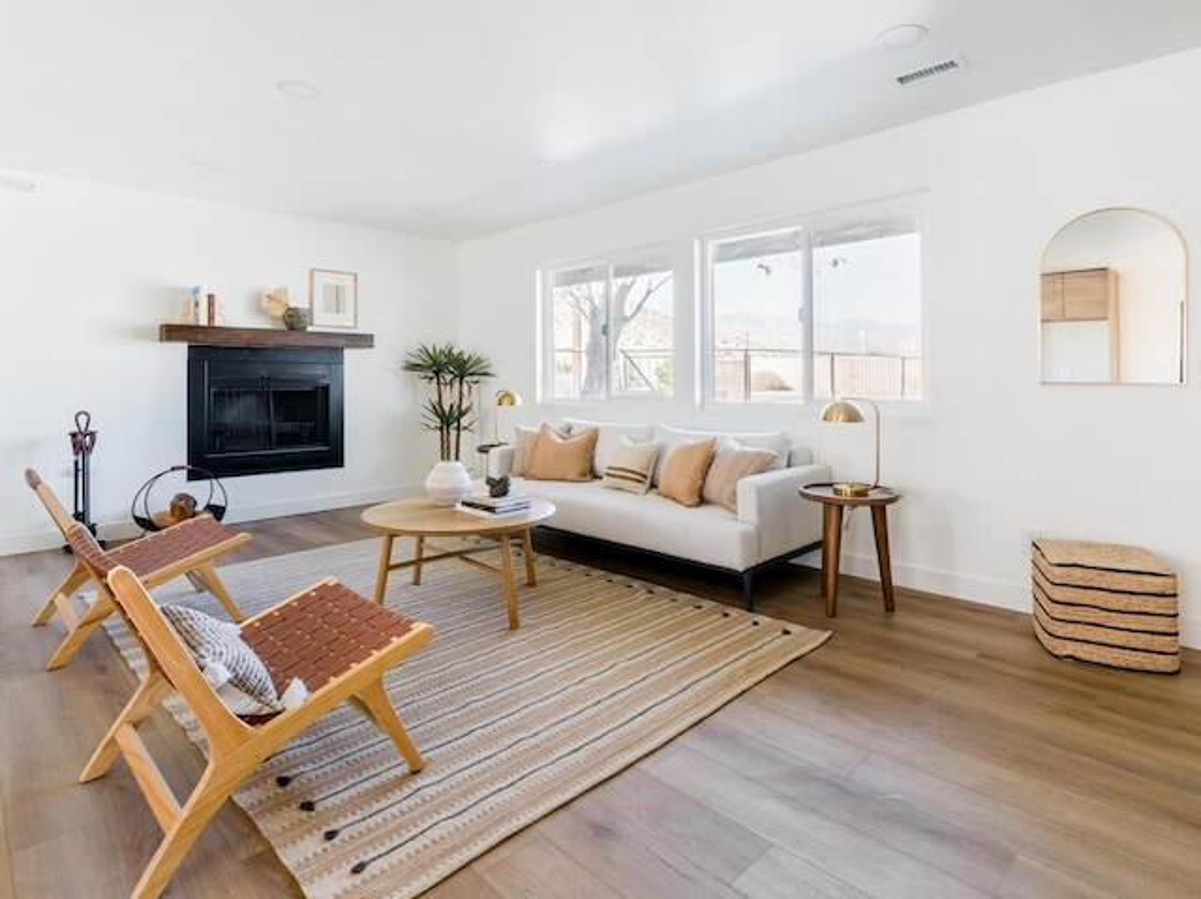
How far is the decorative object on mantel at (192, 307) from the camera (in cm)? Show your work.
Edge pixels: (194, 285), (189, 324)
Real span ≈ 29.4 cm
Span in the image = √((194 − 189)² + (324 − 285)²) = 39 px
Focal length ≈ 670 px
Depth = focal length × real span / span in the image = 670 × 29.4 / 39 = 505.1 cm
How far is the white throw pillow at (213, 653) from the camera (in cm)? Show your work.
Edge pixels: (184, 606), (263, 715)
Real span ≈ 34.6 cm
Span in the image = √((263 − 184)² + (715 − 606)²) = 135 px
Depth = focal length × real span / span in the image = 670 × 34.6 / 135 = 171.7 cm
